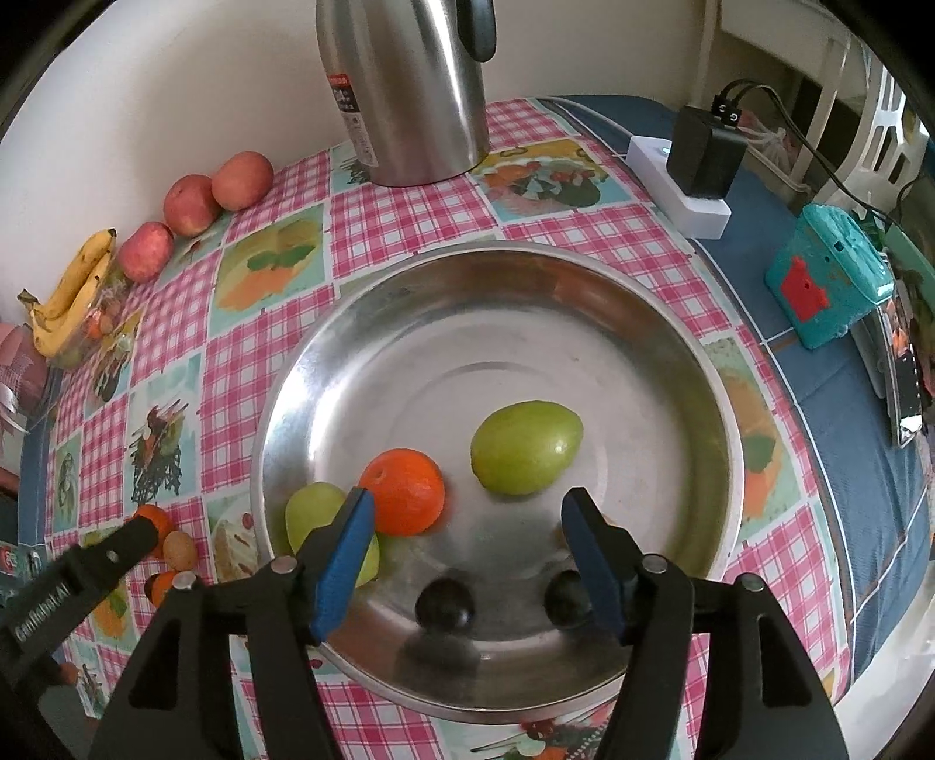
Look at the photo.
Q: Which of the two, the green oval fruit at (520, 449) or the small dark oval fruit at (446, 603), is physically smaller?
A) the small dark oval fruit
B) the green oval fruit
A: A)
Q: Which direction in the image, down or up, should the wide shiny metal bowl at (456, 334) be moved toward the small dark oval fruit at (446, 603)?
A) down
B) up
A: A)
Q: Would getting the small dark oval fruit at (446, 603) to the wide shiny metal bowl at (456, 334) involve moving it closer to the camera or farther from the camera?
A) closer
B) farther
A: B)
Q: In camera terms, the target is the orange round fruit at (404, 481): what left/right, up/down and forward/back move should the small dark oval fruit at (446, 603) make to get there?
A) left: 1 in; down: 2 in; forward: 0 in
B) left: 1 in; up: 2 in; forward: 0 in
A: B)
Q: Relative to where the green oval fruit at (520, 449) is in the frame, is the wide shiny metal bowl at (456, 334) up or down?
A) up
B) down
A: A)
